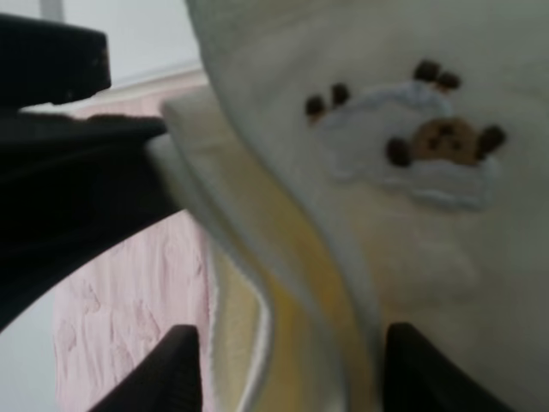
[request] Of the point at (126,385) and the point at (183,330), which lies nearer to the camera? Answer in a sentence.
[reply] Checking the point at (126,385) against the point at (183,330), the one with less depth is the point at (126,385).
[request] Can you tell how far the point at (104,25) is from the camera? Answer in a sentence.
[reply] Judging by eye, the point at (104,25) is 0.322 meters from the camera.
[request] Work out how far the point at (407,348) is from the camera's viewpoint. Answer in a sentence.
[reply] From where the picture was taken, the point at (407,348) is about 0.102 meters away.
[request] depth of the point at (132,398)
Answer in a sentence.
[reply] From where the picture was taken, the point at (132,398) is about 0.086 meters away.
[request] camera to the point at (406,365) distance pls
Answer in a sentence.
[reply] In this image, the depth of the point at (406,365) is roughly 0.101 meters.
